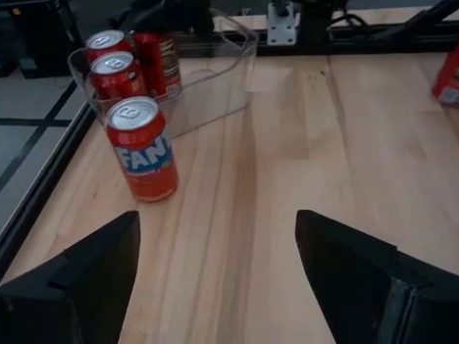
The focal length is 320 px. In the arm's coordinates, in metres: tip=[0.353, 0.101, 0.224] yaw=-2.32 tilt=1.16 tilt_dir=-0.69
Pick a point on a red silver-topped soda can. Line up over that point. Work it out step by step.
Red silver-topped soda can: at (117, 75)
Spot straight below the gripper: below the image
Offset right in the image ≈ -0.107 m
Offset up in the image ≈ 0.297 m
Image right, in the arm's axes = (cos(yaw), sin(yaw)) = (cos(-2.32), sin(-2.32)) = (-0.681, -0.732)
Image up, in the arm's axes = (-sin(yaw), cos(yaw)) = (0.732, -0.681)
Move = offset right × image right + offset up × image up = -0.107 × (-0.681, -0.732) + 0.297 × (0.732, -0.681) = (0.290, -0.124) m
Target = tip + move = (0.353, 0.101) + (0.290, -0.124) = (0.643, -0.023) m
Distance to move = √(0.290² + (-0.124)²) = 0.315 m
Lined up already (within 0.02 m)? 0.315 ≥ 0.02, so no
